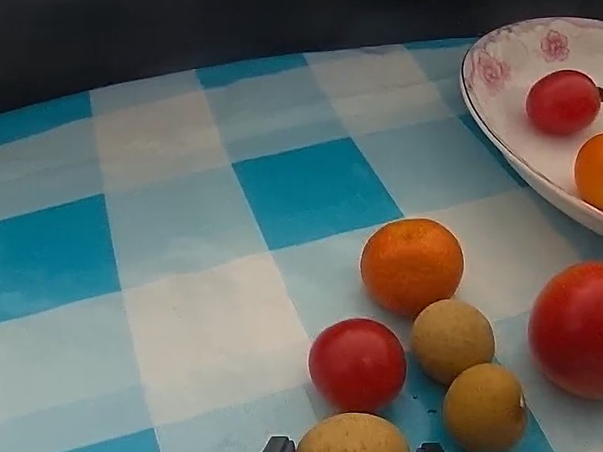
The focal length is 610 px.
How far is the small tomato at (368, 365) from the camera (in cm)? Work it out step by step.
Actual size ~ 2.7 cm
Edges: (307, 364), (406, 367)
Apparent size = sqrt((406 - 307)**2 + (367 - 364)**2) = 99 px
Depth = focal length * actual size / apparent size = 610 * 2.7 / 99 = 16.6 cm
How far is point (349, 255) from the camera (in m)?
0.21
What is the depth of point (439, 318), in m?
0.17
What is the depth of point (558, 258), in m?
0.22
